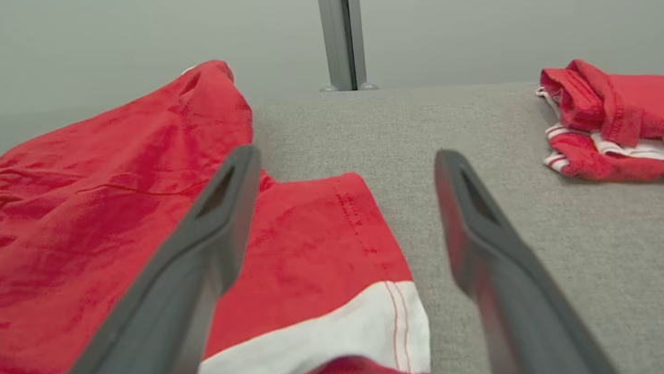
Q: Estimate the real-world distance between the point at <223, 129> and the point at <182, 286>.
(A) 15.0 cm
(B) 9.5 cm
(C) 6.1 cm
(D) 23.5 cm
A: D
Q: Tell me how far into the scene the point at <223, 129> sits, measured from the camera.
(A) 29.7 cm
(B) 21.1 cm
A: A
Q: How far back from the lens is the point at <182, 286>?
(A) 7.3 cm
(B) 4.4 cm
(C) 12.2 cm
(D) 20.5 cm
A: A
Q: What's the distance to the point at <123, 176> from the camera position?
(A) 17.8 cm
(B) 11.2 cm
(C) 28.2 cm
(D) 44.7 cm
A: C
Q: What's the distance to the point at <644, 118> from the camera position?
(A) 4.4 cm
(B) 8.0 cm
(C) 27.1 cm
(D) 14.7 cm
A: C
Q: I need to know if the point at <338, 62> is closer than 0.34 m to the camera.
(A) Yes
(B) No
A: B
